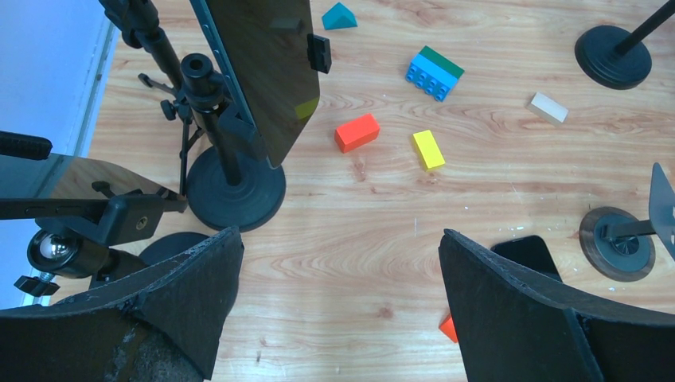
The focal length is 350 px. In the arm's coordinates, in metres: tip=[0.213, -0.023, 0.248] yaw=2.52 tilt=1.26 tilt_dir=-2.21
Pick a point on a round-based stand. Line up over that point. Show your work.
Round-based stand: at (242, 204)
Spot straight below the gripper: (324, 291)
Gap right in the picture ~ -0.094 m
Gap up in the picture ~ 0.089 m
Picture right, in the arm's axes = (cos(yaw), sin(yaw)) = (cos(2.52), sin(2.52)) = (-0.813, 0.582)
Picture up, in the arm's axes = (-sin(yaw), cos(yaw)) = (-0.582, -0.813)
Move = gap right * picture right + gap up * picture up = -0.094 * (-0.813, 0.582) + 0.089 * (-0.582, -0.813) = (0.025, -0.127) m
Target = tip + move = (0.213, -0.023) + (0.025, -0.127) = (0.238, -0.150) m
Distance to move = sqrt(0.025**2 + (-0.127)**2) = 0.129 m
Lined up to begin with (within 0.02 m)? 0.129 >= 0.02, so no
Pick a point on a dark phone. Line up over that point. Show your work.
Dark phone: at (526, 250)
Spot straight below the gripper: (324, 291)
Gap right in the picture ~ 0.236 m
Gap up in the picture ~ 0.048 m
Picture right, in the arm's axes = (cos(yaw), sin(yaw)) = (cos(2.52), sin(2.52)) = (-0.813, 0.582)
Picture up, in the arm's axes = (-sin(yaw), cos(yaw)) = (-0.582, -0.813)
Move = gap right * picture right + gap up * picture up = 0.236 * (-0.813, 0.582) + 0.048 * (-0.582, -0.813) = (-0.220, 0.098) m
Target = tip + move = (0.213, -0.023) + (-0.220, 0.098) = (-0.007, 0.075) m
Distance to move = sqrt((-0.220)**2 + 0.098**2) = 0.241 m
Lined up to begin with (within 0.02 m)? 0.241 >= 0.02, so no
